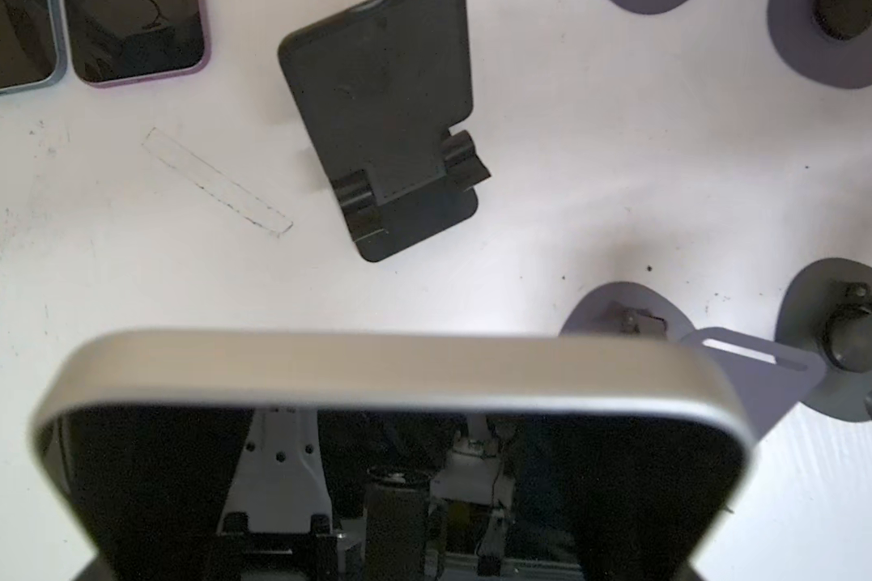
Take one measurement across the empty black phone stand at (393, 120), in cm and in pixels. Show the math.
Physical size ≈ 6.6 cm
Endpoints: (316, 153), (472, 88)
Size in the image = √((472 − 316)² + (153 − 88)²) = 169 px
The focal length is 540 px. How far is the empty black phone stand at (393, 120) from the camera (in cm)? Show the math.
Depth = focal length × physical size / size in the image = 540 × 6.6 / 169 = 21.1 cm
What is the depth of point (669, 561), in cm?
6.8
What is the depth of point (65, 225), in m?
0.288
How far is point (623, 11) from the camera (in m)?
0.311
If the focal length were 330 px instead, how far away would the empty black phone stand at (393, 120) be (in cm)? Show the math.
Depth = focal length × physical size / size in the image = 330 × 6.6 / 169 = 12.9 cm
